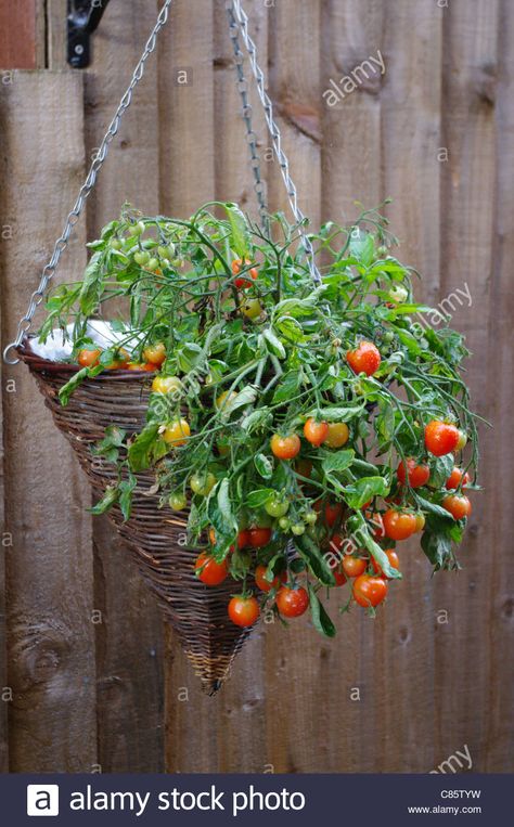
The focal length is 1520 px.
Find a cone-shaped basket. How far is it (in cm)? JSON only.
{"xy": [144, 518], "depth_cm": 143.0}
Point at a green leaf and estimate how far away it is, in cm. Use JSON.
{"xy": [315, 559], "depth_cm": 133.5}
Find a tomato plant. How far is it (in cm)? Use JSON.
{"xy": [277, 400], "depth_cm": 132.2}
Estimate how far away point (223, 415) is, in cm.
131.7
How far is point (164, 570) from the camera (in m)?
1.457
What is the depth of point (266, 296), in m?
1.479
